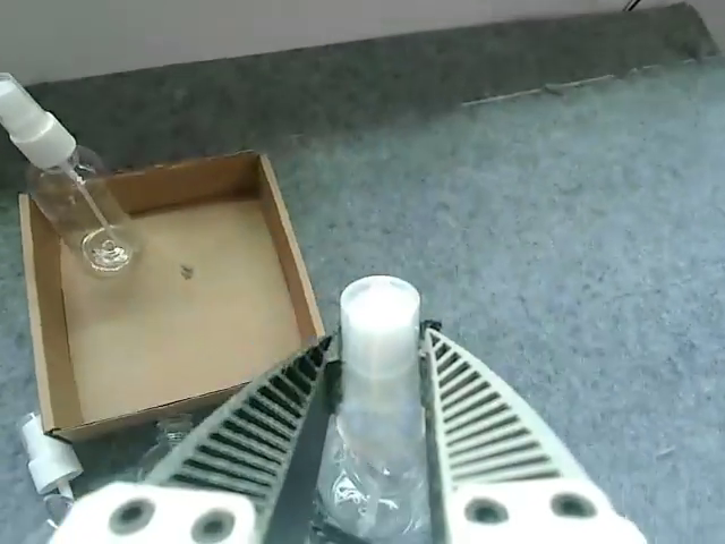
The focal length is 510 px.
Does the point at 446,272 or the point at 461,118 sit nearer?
the point at 446,272

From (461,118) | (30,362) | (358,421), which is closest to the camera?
(358,421)

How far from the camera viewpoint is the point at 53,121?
0.793 ft

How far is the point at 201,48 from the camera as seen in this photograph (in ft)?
1.401

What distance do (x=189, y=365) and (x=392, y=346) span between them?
9.29 inches

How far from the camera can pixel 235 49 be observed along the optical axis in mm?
440

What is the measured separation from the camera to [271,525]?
0.079 meters

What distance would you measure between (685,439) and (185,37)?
48.4 cm

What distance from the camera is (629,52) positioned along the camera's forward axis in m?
0.537

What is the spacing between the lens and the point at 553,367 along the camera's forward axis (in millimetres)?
367

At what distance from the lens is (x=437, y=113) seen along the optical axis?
0.455m

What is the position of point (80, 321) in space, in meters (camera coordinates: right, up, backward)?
(-0.179, -0.032, -0.326)

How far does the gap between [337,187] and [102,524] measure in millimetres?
348

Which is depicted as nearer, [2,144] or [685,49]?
[2,144]

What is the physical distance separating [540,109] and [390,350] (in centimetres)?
42.4

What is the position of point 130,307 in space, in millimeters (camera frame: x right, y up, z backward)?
(-151, -24, -336)

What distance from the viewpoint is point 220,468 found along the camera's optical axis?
0.283 ft

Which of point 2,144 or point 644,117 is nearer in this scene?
point 2,144

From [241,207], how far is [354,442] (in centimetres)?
27.2

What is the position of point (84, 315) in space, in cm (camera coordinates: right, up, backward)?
(-17.7, -2.8, -32.8)

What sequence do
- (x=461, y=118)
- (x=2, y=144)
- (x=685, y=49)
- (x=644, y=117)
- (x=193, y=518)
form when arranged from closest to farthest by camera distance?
(x=193, y=518) < (x=2, y=144) < (x=461, y=118) < (x=644, y=117) < (x=685, y=49)

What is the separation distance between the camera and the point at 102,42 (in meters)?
0.392

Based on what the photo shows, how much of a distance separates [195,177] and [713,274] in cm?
42.1
